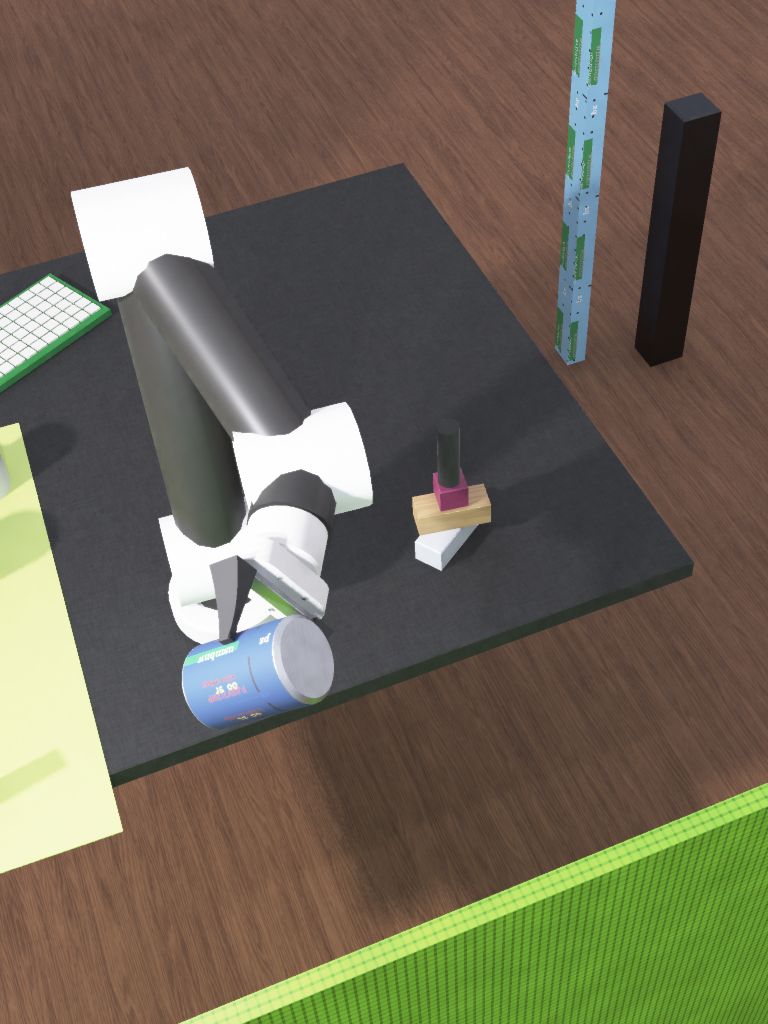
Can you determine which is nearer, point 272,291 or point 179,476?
point 179,476

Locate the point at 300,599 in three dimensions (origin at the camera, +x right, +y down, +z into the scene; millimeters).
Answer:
(-72, 76, 1145)

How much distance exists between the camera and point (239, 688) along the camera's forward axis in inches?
41.69

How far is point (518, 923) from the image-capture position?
1143 millimetres

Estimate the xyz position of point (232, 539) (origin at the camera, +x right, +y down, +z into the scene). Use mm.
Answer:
(-159, 29, 1387)

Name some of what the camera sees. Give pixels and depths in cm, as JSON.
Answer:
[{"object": "can", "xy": [258, 673], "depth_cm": 104.6}, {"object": "block", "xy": [453, 517], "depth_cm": 150.0}]

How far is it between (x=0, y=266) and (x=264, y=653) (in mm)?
2554

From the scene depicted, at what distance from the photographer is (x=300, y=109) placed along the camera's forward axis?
3.732 metres

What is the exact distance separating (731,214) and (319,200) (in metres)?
1.661

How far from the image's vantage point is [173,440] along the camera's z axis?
1.305 m

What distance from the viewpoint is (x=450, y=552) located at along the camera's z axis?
1517 millimetres

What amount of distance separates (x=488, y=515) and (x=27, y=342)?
705mm

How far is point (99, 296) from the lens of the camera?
47.17 inches

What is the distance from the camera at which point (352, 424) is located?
1.192 metres

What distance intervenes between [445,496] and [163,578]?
343 millimetres

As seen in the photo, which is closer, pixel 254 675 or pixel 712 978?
pixel 254 675

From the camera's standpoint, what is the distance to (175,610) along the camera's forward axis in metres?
1.460
